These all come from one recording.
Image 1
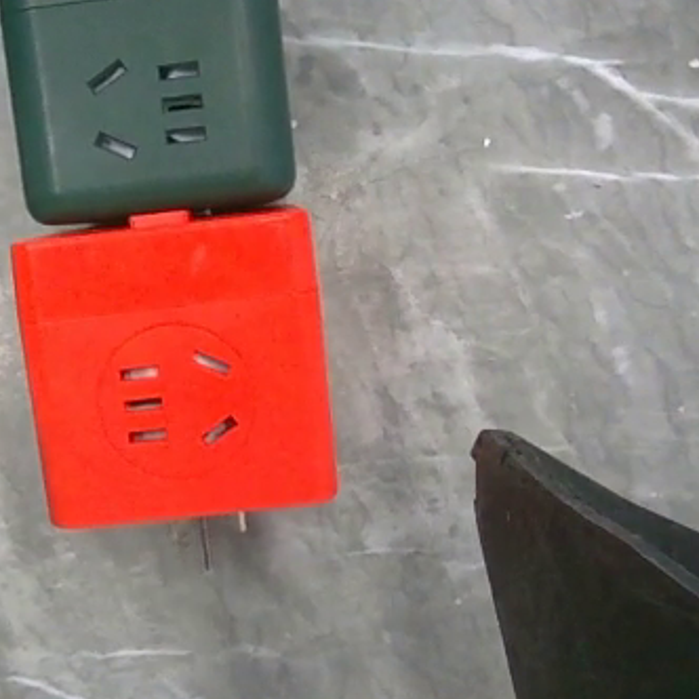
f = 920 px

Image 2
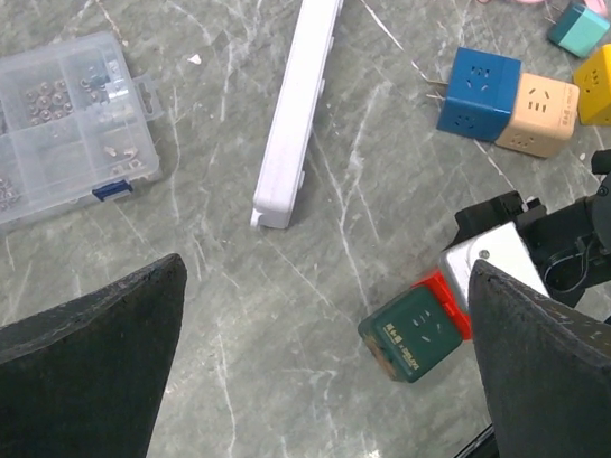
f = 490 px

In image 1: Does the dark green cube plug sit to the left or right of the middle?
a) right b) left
b
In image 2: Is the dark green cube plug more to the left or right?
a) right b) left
a
